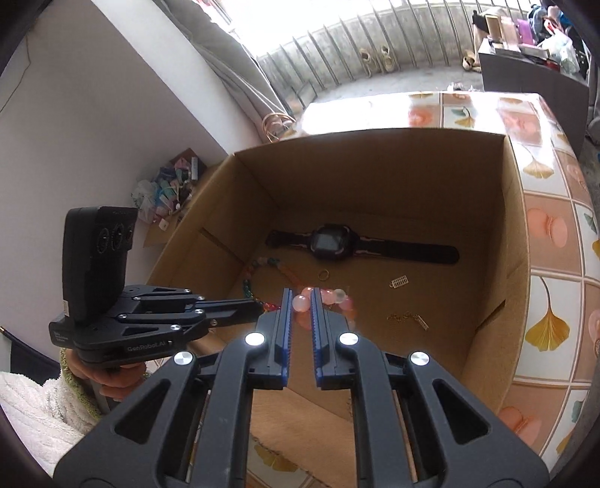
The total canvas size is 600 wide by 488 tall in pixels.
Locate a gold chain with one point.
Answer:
[406, 317]

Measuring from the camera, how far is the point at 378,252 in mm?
221

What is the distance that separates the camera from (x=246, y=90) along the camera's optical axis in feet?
3.07

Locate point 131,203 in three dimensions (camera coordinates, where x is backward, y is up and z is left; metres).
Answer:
(-1.018, 0.197, 0.953)

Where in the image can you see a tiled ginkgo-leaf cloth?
(548, 263)

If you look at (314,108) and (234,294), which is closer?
(234,294)

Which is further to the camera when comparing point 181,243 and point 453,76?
point 453,76

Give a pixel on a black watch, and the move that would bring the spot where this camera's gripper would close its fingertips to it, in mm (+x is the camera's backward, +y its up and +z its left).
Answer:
(334, 242), offset (-114, 32, -34)

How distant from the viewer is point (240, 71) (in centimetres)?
89.5

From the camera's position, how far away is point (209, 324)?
148 mm

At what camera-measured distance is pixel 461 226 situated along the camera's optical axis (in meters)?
0.19

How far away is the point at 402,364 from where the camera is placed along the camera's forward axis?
2.72 inches

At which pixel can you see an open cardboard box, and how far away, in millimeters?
(375,180), 205 millimeters

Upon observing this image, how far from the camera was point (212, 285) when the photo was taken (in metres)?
0.28

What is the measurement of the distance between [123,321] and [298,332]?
0.16m

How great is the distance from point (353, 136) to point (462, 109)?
0.935ft

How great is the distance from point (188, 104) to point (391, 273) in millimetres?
969

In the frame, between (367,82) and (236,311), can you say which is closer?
(236,311)

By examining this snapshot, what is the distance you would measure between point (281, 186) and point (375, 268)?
0.512 ft

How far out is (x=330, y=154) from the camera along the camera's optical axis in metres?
0.21

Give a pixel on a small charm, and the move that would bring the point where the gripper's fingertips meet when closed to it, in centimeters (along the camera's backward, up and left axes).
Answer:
[399,282], offset (-6.9, -0.5, -9.1)

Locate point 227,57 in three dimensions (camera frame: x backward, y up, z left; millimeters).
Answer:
(-825, 887, 361)
